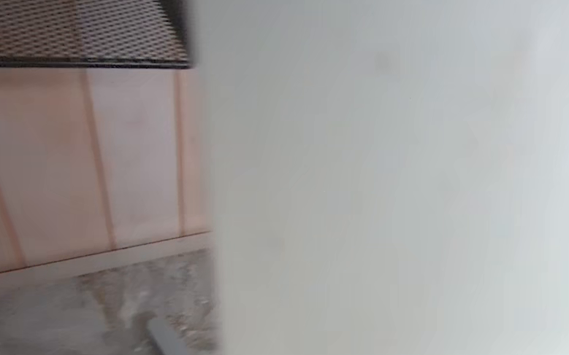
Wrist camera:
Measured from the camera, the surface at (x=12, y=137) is 40.3 centimetres away.
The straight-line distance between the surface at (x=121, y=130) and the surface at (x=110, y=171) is 3.6 centimetres.
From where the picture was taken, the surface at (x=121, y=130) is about 43.4 centimetres away.
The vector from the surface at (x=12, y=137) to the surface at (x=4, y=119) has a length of 1.3 centimetres.
